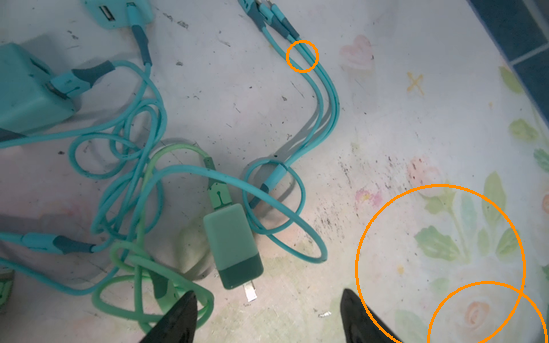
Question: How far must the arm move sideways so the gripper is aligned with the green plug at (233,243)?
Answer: 2.0 centimetres to the left

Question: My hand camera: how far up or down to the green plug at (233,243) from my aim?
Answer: 0.6 centimetres up

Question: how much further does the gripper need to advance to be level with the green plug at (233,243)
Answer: roughly 3.0 centimetres

